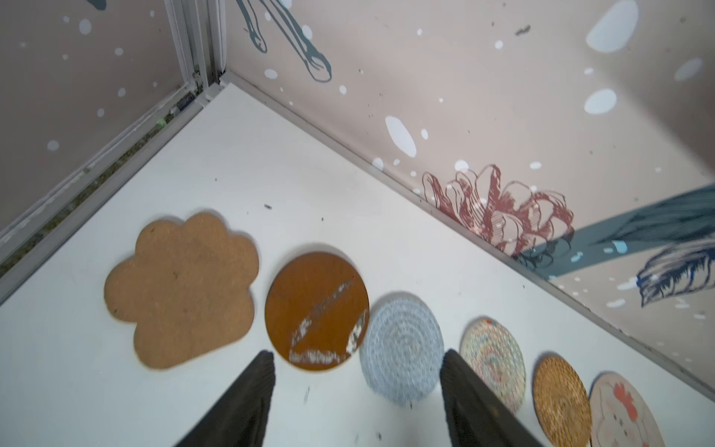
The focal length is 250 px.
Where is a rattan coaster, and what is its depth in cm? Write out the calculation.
Location: (490, 351)
Edges: (469, 326), (525, 389)
Apparent size = sqrt((525 - 469)^2 + (389 - 326)^2) = 84 px
True size ≈ 10.8 cm
Distance = focal length * true size / apparent size = 250 * 10.8 / 84 = 32.1 cm
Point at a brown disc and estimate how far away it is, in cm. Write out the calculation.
Location: (316, 301)
Edges: (265, 311), (368, 311)
Apparent size = 368 - 265 = 103 px
True size ≈ 10.8 cm
Distance = focal length * true size / apparent size = 250 * 10.8 / 103 = 26.2 cm
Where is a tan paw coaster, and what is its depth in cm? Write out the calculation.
Location: (177, 289)
Edges: (158, 220), (210, 350)
Apparent size = sqrt((210 - 158)^2 + (350 - 220)^2) = 140 px
True size ≈ 12.2 cm
Distance = focal length * true size / apparent size = 250 * 12.2 / 140 = 21.8 cm
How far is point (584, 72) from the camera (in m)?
0.225
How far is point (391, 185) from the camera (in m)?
0.383
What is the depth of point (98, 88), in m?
0.244
